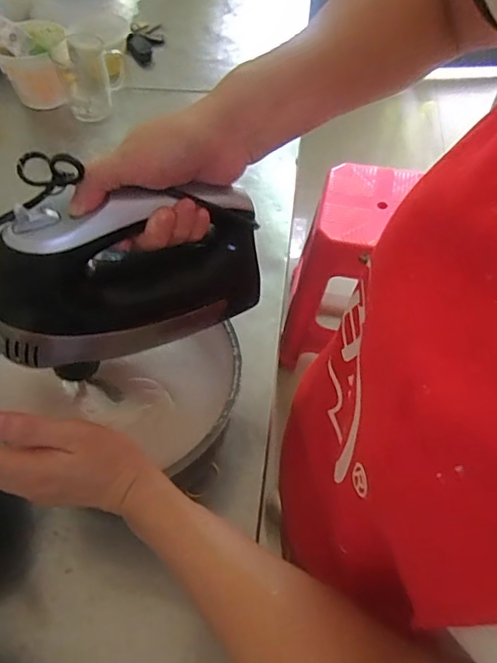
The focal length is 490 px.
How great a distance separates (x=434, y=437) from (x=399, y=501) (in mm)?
35

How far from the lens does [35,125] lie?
2.847 feet

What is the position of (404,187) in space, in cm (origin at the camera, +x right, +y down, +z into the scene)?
(37.5, -34.5, 123.0)

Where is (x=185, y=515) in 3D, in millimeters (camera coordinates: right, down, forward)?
(-42, 123, 317)

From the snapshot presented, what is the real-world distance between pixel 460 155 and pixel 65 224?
22.4 centimetres

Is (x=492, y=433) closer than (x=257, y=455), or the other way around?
(x=492, y=433)

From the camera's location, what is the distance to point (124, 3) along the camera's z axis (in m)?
1.026

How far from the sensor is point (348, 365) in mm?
309

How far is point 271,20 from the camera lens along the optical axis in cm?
177.9

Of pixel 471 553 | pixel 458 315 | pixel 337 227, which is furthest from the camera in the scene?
pixel 337 227

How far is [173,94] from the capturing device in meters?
0.926

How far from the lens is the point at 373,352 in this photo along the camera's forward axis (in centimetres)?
24.6

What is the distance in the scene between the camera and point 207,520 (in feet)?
1.043

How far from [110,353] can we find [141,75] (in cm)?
75.2

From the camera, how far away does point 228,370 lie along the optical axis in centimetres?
44.4

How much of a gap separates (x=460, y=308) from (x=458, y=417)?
0.047 m

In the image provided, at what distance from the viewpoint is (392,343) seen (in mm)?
234

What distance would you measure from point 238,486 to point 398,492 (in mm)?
336

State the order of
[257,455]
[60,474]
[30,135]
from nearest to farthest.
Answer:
1. [60,474]
2. [257,455]
3. [30,135]

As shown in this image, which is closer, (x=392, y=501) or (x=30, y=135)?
(x=392, y=501)

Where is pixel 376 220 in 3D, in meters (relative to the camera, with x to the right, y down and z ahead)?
(0.293, -0.255, 1.172)

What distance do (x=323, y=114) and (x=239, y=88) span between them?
7.0 centimetres
